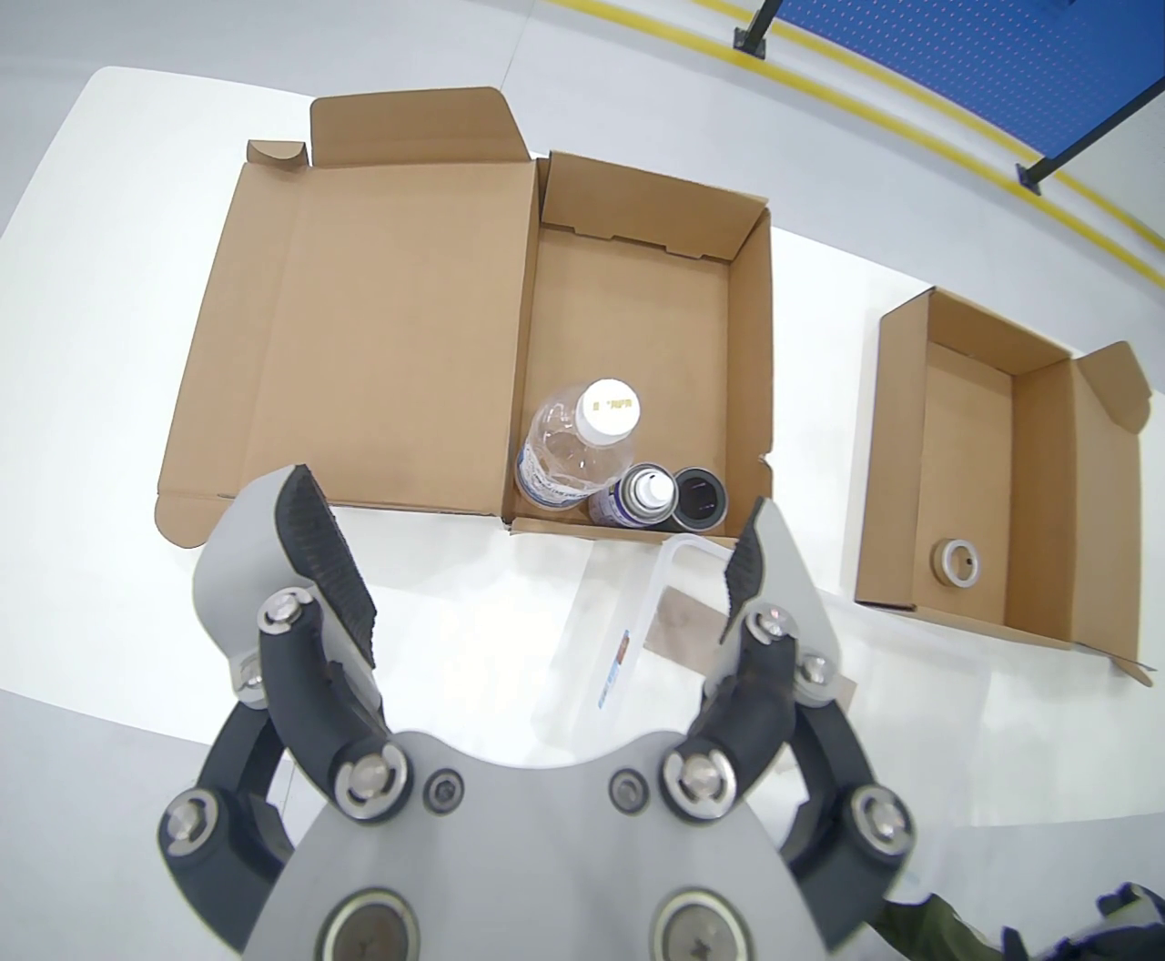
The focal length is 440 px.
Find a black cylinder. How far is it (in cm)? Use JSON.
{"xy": [701, 500], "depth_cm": 34.1}
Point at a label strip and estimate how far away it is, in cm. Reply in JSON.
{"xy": [617, 663], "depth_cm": 37.0}
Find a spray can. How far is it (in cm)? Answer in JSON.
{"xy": [638, 496], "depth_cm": 29.4}
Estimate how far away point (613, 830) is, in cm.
5.1
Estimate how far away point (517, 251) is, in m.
0.356
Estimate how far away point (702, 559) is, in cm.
40.5
